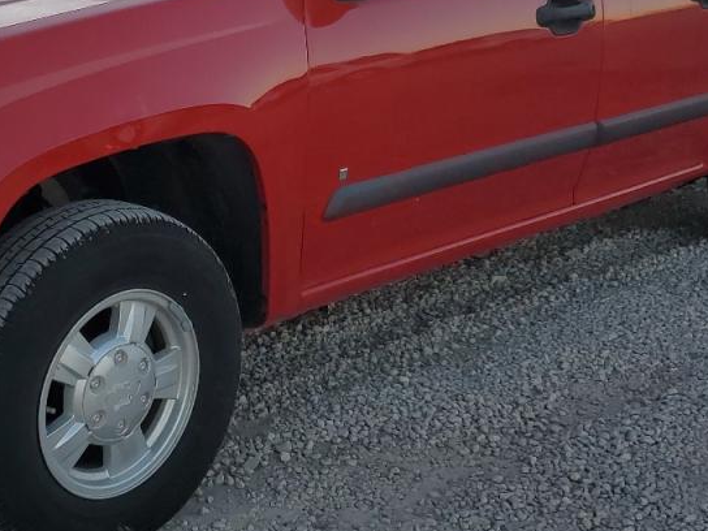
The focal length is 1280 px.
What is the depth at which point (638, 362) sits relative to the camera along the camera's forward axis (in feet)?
13.9

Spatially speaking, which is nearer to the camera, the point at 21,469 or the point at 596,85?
the point at 21,469

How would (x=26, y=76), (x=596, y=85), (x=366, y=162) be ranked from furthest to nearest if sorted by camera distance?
(x=596, y=85) > (x=366, y=162) > (x=26, y=76)

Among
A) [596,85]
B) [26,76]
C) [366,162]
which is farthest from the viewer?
[596,85]

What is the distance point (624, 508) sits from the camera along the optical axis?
3.32 meters

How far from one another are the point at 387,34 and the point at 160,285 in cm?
94

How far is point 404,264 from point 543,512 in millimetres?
765

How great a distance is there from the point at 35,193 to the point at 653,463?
5.83ft

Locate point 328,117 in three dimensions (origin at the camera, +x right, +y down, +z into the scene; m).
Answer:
(-0.06, -0.37, 3.17)

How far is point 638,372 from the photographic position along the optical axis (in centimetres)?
416

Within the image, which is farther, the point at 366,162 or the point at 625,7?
the point at 625,7

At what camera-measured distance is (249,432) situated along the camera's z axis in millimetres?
3569

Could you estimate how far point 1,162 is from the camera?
2.46 meters

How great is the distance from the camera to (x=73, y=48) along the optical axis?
261 cm

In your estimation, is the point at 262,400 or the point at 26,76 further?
the point at 262,400

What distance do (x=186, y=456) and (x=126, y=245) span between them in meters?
0.59

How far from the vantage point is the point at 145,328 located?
287cm

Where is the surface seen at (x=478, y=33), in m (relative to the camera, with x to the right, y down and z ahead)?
(0.34, -0.64, 3.55)

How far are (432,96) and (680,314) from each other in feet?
5.46

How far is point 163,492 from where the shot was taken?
298 centimetres

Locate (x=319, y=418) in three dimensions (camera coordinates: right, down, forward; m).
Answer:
(-0.10, 0.43, 3.68)

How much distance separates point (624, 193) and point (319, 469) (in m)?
1.67

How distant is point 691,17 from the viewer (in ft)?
14.6
